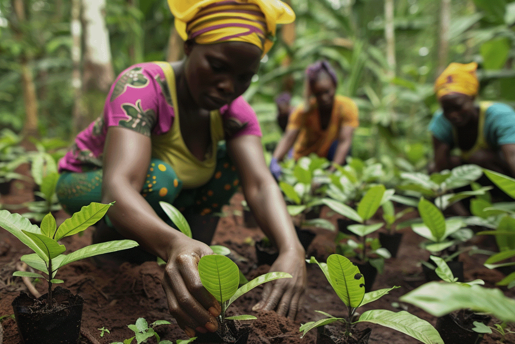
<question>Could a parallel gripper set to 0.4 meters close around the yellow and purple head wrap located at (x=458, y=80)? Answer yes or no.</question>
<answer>Yes.</answer>
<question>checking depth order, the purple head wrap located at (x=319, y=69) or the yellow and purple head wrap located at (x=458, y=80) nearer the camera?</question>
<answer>The yellow and purple head wrap.</answer>
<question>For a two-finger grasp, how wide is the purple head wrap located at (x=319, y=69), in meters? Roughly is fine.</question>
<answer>Roughly 0.2 meters.</answer>
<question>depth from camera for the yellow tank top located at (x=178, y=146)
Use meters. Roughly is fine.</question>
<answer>Roughly 1.6 meters.</answer>
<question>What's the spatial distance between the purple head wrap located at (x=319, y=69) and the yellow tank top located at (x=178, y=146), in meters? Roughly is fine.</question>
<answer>Roughly 1.6 meters.</answer>
